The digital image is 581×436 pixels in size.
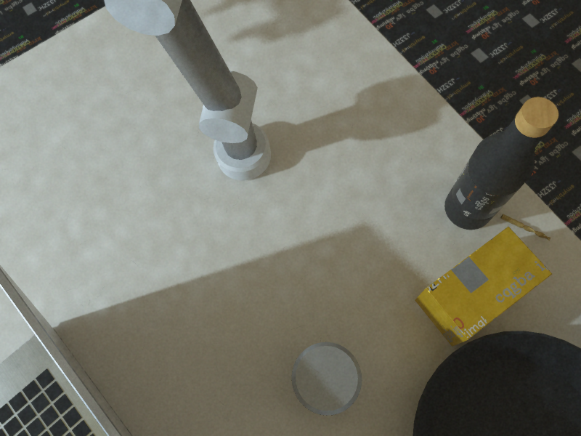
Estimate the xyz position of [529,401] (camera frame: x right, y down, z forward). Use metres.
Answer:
(0.265, 0.203, 0.579)

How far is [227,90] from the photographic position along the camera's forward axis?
0.534 metres

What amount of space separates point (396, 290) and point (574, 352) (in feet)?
0.651

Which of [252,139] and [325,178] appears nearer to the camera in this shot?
[252,139]

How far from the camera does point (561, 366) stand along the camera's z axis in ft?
1.895

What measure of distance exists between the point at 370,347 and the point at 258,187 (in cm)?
24.7

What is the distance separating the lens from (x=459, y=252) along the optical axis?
2.110ft

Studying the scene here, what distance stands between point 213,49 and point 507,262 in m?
0.376

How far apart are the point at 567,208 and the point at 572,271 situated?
1092mm

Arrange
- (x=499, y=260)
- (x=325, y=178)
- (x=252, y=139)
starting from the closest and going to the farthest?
(x=499, y=260), (x=252, y=139), (x=325, y=178)

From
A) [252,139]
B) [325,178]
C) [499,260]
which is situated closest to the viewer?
[499,260]

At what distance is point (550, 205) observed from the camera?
5.242 feet

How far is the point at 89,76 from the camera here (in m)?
0.761

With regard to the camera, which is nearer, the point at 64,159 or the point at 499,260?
the point at 499,260

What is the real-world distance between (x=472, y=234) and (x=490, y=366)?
15.9cm

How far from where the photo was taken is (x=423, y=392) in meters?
0.550

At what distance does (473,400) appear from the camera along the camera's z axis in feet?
1.912

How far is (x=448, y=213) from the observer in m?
0.652

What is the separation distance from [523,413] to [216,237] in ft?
1.346

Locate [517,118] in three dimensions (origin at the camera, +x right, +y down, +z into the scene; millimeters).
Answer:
(198, -87, 455)

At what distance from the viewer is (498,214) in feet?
2.152

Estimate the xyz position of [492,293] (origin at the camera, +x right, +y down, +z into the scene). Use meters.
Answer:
(0.213, 0.080, 0.553)
